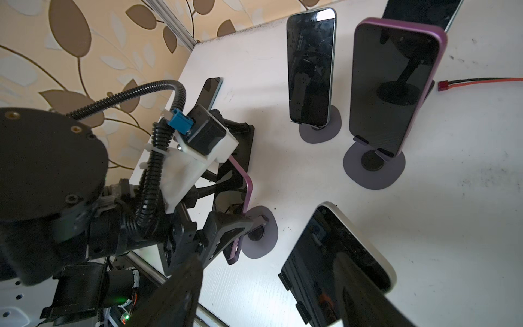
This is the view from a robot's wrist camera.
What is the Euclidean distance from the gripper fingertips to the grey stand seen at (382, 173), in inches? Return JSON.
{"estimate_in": 10.3}
